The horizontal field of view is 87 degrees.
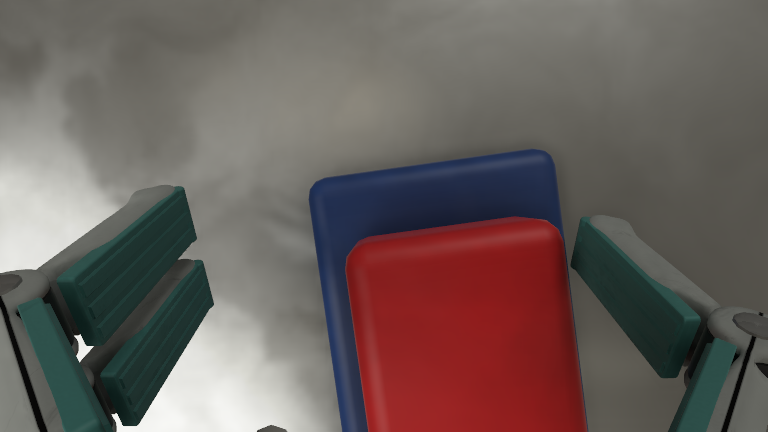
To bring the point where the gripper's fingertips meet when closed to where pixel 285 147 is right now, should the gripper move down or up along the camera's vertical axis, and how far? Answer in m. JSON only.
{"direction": "up", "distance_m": 0.042}

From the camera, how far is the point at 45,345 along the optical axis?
0.064 meters

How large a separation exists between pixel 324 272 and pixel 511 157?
0.086 m

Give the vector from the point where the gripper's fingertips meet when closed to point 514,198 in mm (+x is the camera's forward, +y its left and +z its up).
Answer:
(25, -49, 16)

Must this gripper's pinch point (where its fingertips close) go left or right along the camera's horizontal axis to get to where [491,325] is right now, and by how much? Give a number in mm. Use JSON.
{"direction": "right", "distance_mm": 32}

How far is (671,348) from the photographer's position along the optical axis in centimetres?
9.0

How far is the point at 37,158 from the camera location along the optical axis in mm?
198

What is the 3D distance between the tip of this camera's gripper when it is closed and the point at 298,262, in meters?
0.080

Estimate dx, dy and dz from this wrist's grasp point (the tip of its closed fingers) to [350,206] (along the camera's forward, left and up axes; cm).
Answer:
(2.6, 1.4, 1.3)

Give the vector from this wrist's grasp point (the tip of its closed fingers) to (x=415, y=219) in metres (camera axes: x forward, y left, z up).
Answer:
(0.026, -0.011, 0.008)

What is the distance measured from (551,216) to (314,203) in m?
0.092

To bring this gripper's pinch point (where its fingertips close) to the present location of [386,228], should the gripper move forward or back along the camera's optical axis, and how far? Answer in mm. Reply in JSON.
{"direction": "forward", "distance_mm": 26}

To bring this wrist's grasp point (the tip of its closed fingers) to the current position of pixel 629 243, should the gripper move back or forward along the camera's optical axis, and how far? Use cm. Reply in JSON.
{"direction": "back", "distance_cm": 2.2}

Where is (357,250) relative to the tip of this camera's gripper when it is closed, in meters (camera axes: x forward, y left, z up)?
(-0.005, 0.009, -0.002)

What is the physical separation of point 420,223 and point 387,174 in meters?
0.023

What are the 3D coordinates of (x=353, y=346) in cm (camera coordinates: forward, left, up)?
(16.0, 1.2, -5.1)

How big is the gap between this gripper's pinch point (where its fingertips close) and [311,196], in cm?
4.4

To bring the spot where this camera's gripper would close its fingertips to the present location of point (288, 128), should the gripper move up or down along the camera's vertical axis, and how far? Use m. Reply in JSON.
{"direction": "up", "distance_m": 0.051}

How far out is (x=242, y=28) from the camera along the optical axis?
0.195 metres

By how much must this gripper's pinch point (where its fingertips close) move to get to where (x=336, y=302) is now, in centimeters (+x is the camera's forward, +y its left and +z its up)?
(2.7, 2.0, -2.5)
